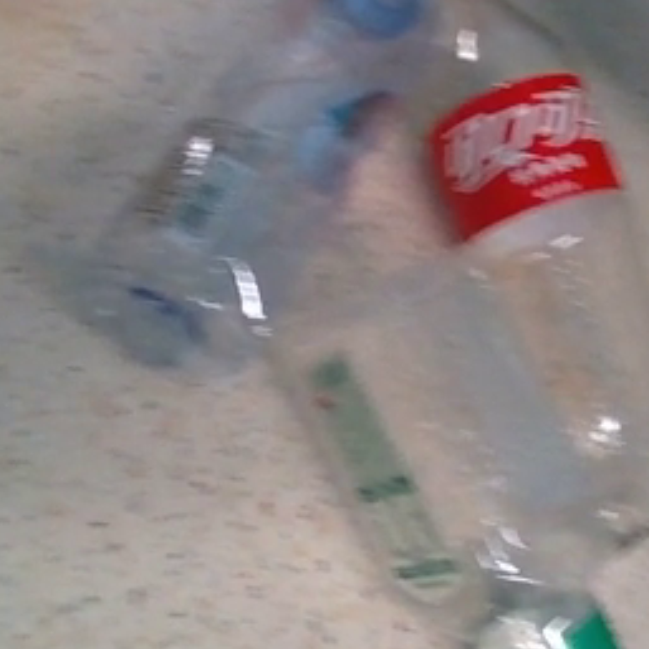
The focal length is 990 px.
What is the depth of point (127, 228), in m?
0.253
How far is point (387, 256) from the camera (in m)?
0.355
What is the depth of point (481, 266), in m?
0.305
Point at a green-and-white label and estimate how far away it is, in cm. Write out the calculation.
Location: (397, 518)
Edges: (316, 363), (439, 601)
Span in the image = √((439 - 316)² + (601 - 363)²) = 268 px
Actual span ≈ 7.8 cm
Depth = focal length × actual span / span in the image = 990 × 7.8 / 268 = 28.8 cm
